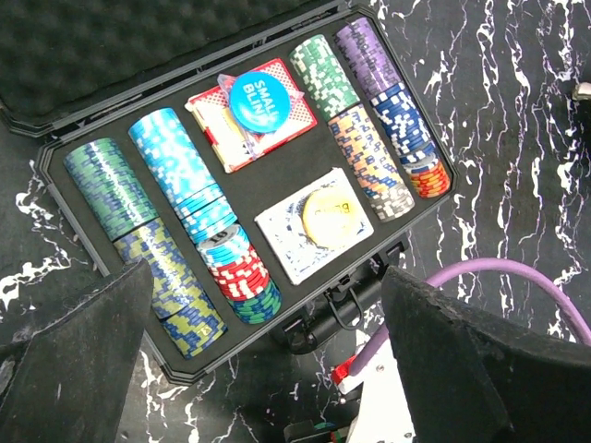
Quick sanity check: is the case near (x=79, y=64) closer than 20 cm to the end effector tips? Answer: no
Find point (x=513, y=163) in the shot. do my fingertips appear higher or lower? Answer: lower
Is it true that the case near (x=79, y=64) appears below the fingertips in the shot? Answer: no
